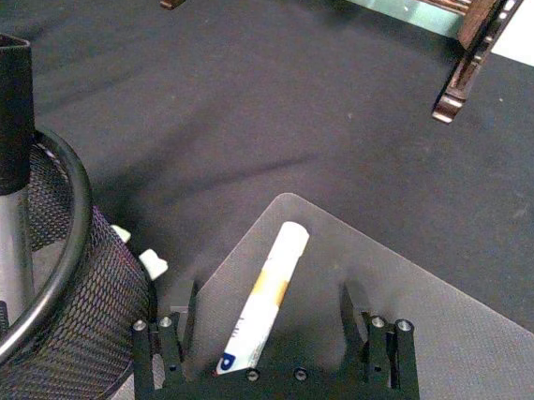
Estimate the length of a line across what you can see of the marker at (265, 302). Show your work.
True size ~ 1.5 cm
Endpoints: (248, 295), (278, 308)
Apparent size = sqrt((278 - 248)**2 + (308 - 295)**2) = 33 px
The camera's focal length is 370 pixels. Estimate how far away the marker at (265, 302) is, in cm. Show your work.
Distance = focal length * true size / apparent size = 370 * 1.5 / 33 = 16.8 cm
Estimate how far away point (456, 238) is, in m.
0.201
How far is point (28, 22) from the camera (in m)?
0.317
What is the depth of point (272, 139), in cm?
24.2
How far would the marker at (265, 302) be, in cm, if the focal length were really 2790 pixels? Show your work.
Distance = focal length * true size / apparent size = 2790 * 1.5 / 33 = 126.8 cm
